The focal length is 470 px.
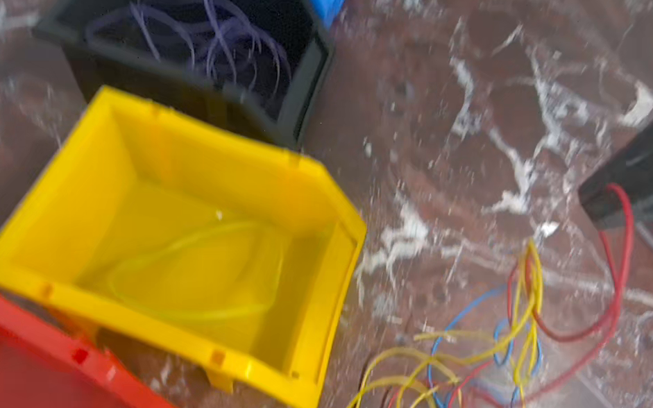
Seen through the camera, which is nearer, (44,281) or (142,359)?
(44,281)

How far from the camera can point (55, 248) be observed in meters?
0.27

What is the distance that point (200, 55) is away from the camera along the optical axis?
399 millimetres

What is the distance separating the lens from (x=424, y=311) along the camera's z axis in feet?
1.09

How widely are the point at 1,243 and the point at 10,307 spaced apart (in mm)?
33

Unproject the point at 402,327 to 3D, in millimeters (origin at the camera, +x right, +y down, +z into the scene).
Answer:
(54, 81, 324)

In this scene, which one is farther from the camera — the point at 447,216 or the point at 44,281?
the point at 447,216

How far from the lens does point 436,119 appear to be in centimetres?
41.7

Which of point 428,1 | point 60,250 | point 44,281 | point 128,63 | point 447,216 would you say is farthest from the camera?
point 428,1

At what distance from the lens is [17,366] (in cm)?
27.9

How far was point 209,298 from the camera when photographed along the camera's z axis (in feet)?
1.02

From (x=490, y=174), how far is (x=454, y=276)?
0.326 ft

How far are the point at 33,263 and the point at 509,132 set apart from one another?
0.38 meters

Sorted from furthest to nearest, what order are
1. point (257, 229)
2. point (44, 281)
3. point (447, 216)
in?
1. point (447, 216)
2. point (257, 229)
3. point (44, 281)

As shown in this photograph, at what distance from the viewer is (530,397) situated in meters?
0.31

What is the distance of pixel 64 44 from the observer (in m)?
0.30

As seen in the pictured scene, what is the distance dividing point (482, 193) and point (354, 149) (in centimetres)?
11.2

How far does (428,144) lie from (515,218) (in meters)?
0.09

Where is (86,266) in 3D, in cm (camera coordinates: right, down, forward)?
(-15.8, 3.8, 31.1)

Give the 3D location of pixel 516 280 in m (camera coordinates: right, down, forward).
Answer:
(0.145, 0.055, 0.353)

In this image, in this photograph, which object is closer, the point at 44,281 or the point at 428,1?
the point at 44,281

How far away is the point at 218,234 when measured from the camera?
0.33 metres

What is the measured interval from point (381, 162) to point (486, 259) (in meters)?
0.11
